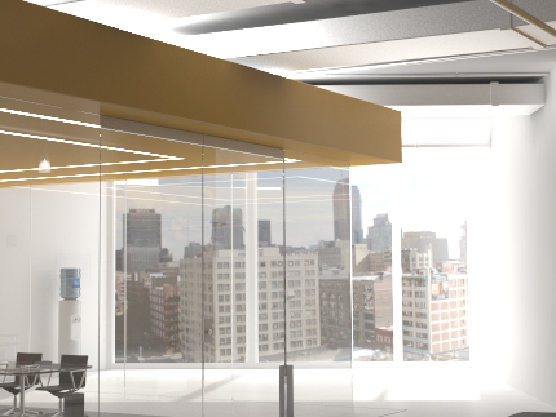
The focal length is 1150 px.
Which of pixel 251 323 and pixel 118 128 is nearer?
pixel 118 128

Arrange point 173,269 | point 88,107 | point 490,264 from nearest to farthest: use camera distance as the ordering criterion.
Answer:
point 88,107, point 173,269, point 490,264

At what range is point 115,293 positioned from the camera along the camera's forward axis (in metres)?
10.9

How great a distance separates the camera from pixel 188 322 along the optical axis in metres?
11.9

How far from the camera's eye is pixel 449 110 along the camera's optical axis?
640 inches

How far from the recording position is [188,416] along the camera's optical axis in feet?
38.7

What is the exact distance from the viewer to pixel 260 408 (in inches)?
513

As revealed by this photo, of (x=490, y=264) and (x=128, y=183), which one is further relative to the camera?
(x=490, y=264)

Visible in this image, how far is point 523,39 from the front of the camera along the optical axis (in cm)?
1088

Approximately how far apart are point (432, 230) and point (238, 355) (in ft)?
34.7

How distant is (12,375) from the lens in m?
9.62

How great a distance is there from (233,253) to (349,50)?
8.72ft

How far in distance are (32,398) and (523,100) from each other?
341 inches

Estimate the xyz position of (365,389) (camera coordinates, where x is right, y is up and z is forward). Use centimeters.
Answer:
(137, -285, 1815)

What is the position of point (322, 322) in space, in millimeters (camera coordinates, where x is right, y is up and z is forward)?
(555, -1417, 14358)

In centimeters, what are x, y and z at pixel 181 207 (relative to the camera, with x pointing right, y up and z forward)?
(-100, 1, 1184)

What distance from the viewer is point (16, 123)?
976cm

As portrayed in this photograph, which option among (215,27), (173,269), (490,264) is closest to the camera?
(173,269)

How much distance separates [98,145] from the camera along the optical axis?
10705mm

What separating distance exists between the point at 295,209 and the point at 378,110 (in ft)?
6.39

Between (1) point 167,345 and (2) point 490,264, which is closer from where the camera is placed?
(1) point 167,345

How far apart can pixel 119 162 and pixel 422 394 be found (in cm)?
800

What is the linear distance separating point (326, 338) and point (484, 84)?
4.25 metres
